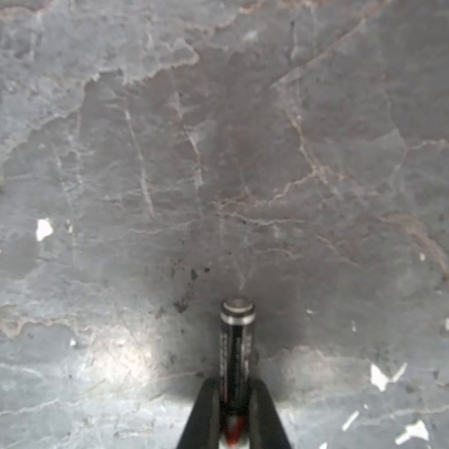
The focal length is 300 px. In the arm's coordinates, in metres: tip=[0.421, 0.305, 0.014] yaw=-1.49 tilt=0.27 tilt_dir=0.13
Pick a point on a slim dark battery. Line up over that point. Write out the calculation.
Slim dark battery: at (237, 308)
Going straight down, the gripper lands at: (232, 393)
Offset right in the picture ≈ 0.001 m
Offset up in the picture ≈ 0.029 m
Picture right, in the arm's axes = (cos(yaw), sin(yaw)) = (cos(-1.49), sin(-1.49)) = (0.081, -0.997)
Picture up, in the arm's axes = (-sin(yaw), cos(yaw)) = (0.997, 0.081)
Move = offset right × picture right + offset up × picture up = 0.001 × (0.081, -0.997) + 0.029 × (0.997, 0.081) = (0.029, 0.001) m
Goal = tip + move = (0.421, 0.305) + (0.029, 0.001) = (0.450, 0.306) m
Length of the move = √(0.029² + 0.001²) = 0.029 m
Lined up before moving (within 0.02 m)? 0.029 ≥ 0.02, so no
